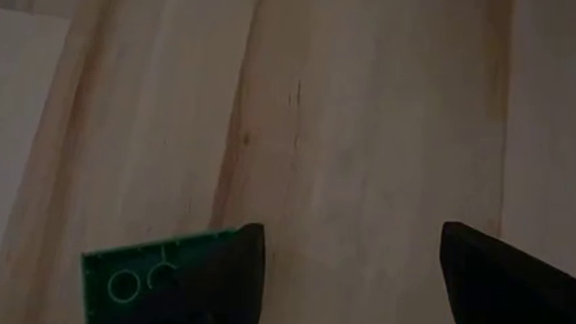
What depth would a depth sensor at the camera report for the surface at (101, 18)? (in mm) about 235 mm
What's the camera's distance to the surface at (59, 97)? (in mm) about 225 mm
Estimate the camera's range to the surface at (539, 159). (in mm) about 210 mm
Give the depth of the surface at (461, 51) relative to the camera. (in mm) about 225 mm
What depth does the camera see the surface at (310, 183) at? (in mm) about 211 mm
How far is the surface at (348, 110) from where the picture was taken? (in mm) about 219 mm
Checking: how far is the surface at (70, 128) from my camera right now? (in mm) about 221 mm
